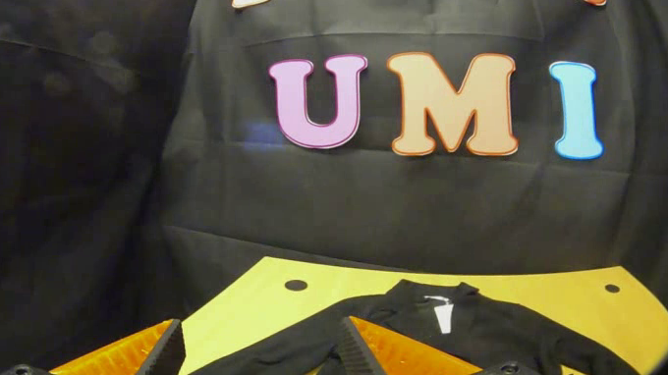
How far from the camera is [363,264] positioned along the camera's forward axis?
2.761 feet

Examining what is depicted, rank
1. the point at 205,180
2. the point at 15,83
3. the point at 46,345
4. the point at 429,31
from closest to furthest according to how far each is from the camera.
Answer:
the point at 15,83 → the point at 46,345 → the point at 429,31 → the point at 205,180

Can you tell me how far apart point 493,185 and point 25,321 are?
115.5 centimetres

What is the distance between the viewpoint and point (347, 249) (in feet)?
2.791

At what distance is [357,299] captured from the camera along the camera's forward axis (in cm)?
54.0

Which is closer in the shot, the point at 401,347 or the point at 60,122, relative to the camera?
the point at 401,347

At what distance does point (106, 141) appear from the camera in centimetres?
62.3

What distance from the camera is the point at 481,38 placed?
26.70 inches

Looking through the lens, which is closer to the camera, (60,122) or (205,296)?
(60,122)

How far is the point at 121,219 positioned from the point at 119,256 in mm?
122

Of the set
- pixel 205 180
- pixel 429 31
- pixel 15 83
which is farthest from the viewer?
pixel 205 180

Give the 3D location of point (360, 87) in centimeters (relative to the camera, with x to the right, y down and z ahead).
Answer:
(7.8, -29.9, 79.4)

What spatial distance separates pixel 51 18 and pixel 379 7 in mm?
846

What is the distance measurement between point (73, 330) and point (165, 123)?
30.03 inches

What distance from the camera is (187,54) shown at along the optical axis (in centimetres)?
90.2

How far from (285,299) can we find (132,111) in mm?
690

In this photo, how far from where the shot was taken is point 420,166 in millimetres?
780

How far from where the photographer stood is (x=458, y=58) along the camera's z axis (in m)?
0.702

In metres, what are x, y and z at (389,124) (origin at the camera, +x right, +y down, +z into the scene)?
(0.149, -0.183, 0.788)

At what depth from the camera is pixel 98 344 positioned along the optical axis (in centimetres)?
55.7

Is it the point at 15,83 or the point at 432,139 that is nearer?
the point at 15,83

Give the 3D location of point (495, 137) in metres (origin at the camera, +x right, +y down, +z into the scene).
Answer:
(0.422, -0.134, 0.715)

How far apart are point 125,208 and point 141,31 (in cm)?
59.9
